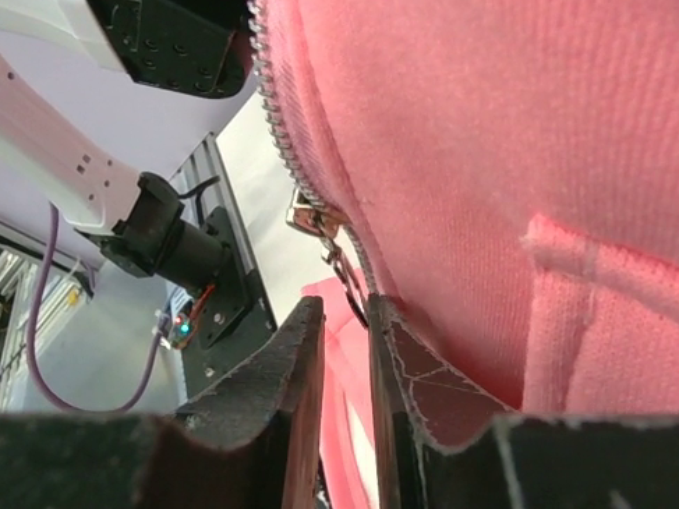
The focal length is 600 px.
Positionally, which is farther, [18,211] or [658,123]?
[18,211]

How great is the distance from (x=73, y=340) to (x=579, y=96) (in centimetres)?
91.5

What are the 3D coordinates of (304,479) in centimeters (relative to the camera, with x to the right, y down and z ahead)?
(-0.5, 3.4, 9.3)

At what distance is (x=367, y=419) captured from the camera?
384 mm

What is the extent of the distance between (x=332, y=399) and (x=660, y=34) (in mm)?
386

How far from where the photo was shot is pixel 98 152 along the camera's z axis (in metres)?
0.510

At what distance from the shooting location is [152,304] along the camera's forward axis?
0.743 m

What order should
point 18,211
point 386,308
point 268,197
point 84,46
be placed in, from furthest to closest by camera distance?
point 18,211 > point 268,197 > point 84,46 > point 386,308

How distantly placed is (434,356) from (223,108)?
0.838 metres

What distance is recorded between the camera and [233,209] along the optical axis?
2.306 ft

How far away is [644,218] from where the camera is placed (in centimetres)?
7.5

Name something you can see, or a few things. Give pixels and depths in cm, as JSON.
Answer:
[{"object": "jacket fleece", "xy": [629, 110], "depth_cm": 7.0}]

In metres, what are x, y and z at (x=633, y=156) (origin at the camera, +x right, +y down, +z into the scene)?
(0.036, -0.012, 0.071)

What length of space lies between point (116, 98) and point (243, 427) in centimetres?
85.3

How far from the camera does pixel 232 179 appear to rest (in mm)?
758

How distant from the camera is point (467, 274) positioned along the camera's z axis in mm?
110

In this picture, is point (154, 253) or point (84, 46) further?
point (154, 253)

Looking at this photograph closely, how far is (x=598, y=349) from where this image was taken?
89 millimetres
